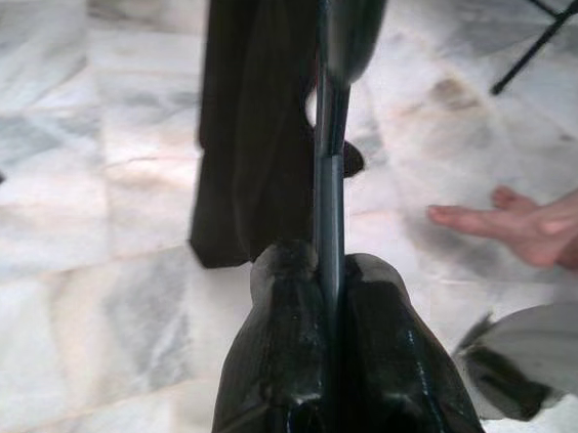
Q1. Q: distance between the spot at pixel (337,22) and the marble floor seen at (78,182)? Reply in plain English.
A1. The spot at pixel (337,22) and the marble floor seen at (78,182) sit about 87.9 cm from each other.

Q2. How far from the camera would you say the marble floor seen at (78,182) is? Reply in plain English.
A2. Looking through the camera, the marble floor seen at (78,182) is about 82.9 cm away.

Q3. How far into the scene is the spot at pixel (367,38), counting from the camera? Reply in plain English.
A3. The distance from the camera to the spot at pixel (367,38) is 6.6 cm.

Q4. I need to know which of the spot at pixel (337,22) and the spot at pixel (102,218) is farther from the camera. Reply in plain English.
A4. Between the spot at pixel (337,22) and the spot at pixel (102,218), the object deeper in the scene is the spot at pixel (102,218).

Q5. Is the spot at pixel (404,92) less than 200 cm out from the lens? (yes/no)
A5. Yes.

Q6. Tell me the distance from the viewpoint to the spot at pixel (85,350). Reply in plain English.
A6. The distance from the camera to the spot at pixel (85,350) is 73.3 cm.

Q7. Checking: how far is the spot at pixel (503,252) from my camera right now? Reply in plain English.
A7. The spot at pixel (503,252) lies at roughly 88.7 cm from the camera.

